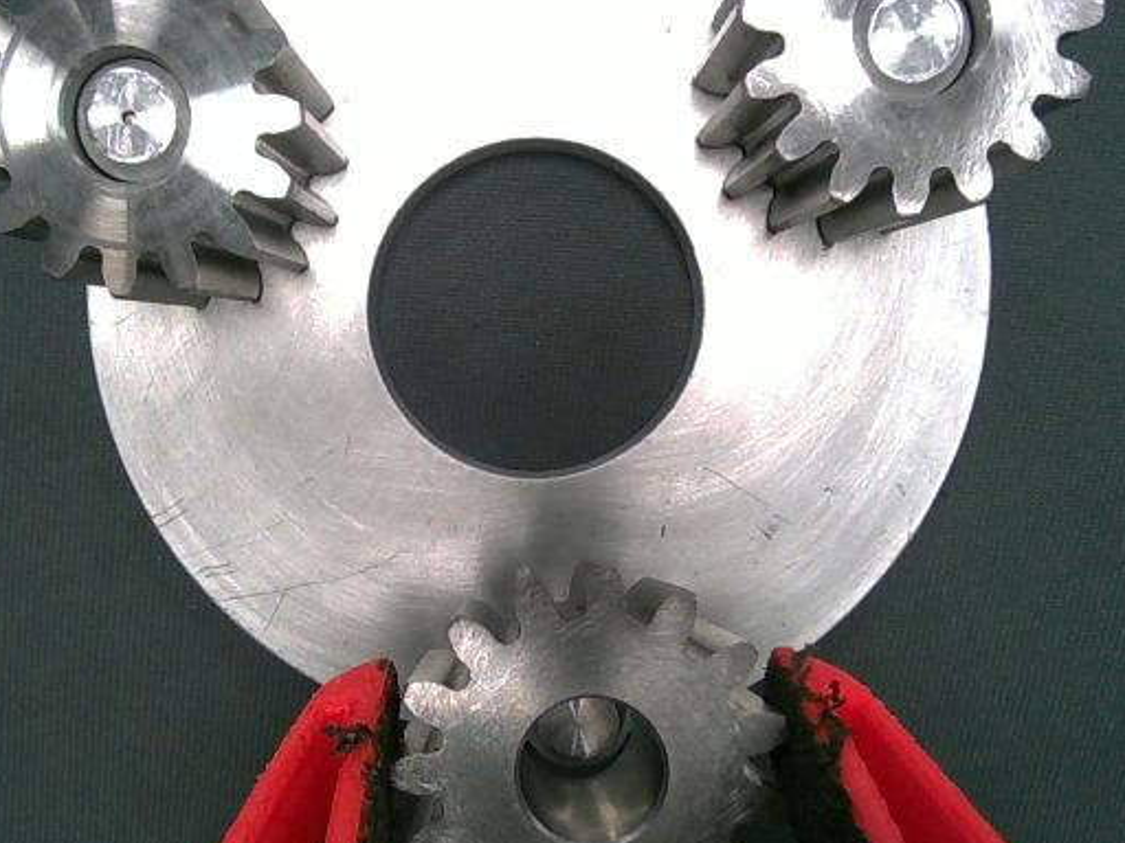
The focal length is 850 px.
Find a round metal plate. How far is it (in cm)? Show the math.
Position in the image: (796, 466)
Edge pixels: (91, 311), (987, 311)
Size in pixels = 987 - 91 = 896 px
Physical size ≈ 13.7 cm
Depth = focal length * physical size / size in pixels = 850 * 13.7 / 896 = 13.0 cm
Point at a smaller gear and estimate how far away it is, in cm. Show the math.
Position in the image: (884, 75)
Edge pixels: (721, 94), (1084, 94)
Size in pixels = 1084 - 721 = 363 px
Physical size ≈ 4.2 cm
Depth = focal length * physical size / size in pixels = 850 * 4.2 / 363 = 9.8 cm
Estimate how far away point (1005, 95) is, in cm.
9.7
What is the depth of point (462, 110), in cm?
12.3
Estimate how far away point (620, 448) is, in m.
0.133
